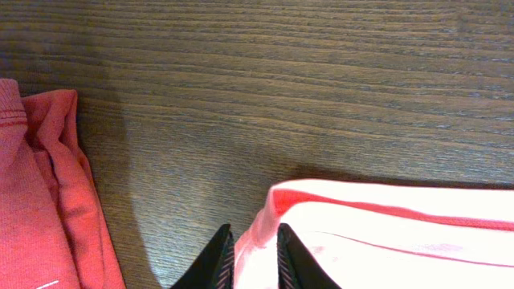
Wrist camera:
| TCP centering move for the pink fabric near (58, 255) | 0.096 m to the left, then 0.031 m down |
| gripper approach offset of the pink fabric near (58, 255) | 0.018 m |
